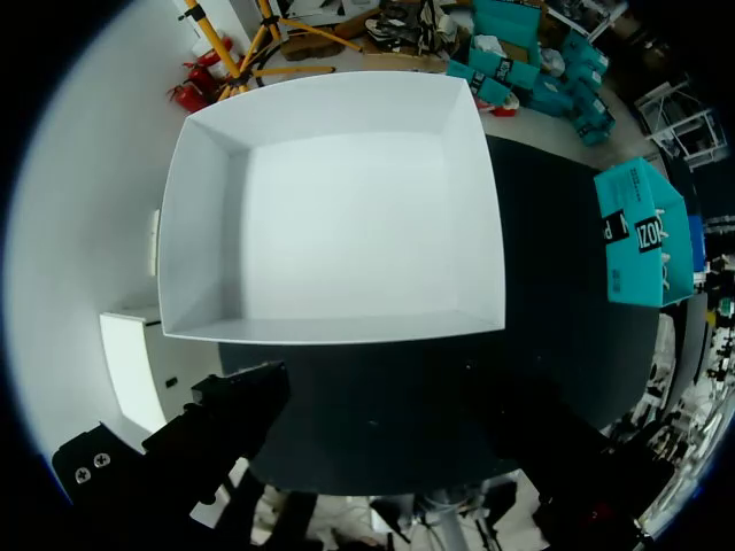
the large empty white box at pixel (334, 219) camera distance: 341 mm
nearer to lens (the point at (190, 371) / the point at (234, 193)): the point at (234, 193)
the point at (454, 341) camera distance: 348 mm
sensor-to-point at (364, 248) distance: 342 mm
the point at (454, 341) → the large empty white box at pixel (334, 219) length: 254 mm
